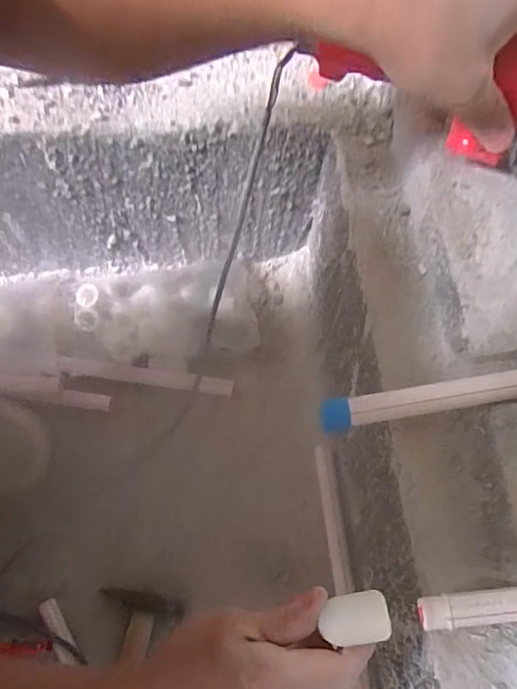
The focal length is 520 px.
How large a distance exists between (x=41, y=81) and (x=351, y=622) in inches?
20.91

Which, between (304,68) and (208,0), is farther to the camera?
(304,68)

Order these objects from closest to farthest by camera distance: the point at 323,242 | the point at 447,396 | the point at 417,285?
the point at 447,396
the point at 417,285
the point at 323,242

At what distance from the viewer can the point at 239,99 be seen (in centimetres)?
54.7

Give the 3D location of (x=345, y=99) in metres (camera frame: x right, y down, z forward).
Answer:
(0.083, -0.217, 0.550)

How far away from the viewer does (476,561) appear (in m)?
0.340

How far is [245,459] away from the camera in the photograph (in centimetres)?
59.3

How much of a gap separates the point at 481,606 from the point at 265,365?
38.8 centimetres

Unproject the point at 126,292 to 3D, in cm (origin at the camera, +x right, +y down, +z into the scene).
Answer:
(-16.0, -5.0, 65.6)

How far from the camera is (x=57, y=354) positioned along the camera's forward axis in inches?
25.27

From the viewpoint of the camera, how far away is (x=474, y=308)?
0.385 meters

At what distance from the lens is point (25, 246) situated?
634 millimetres

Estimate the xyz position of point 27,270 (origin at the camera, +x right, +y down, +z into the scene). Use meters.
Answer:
(-0.278, -0.076, 0.662)

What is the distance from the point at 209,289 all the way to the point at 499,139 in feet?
1.198

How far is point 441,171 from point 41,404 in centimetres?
48.5

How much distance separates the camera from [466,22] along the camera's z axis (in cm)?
32.3

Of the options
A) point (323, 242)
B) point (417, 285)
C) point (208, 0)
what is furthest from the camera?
point (323, 242)

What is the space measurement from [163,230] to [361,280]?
0.267 m

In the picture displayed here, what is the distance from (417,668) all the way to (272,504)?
0.823ft

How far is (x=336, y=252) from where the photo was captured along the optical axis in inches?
21.26

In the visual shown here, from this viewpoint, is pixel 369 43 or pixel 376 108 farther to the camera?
pixel 376 108

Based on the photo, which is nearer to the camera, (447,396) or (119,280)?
(447,396)

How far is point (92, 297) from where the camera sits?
651mm
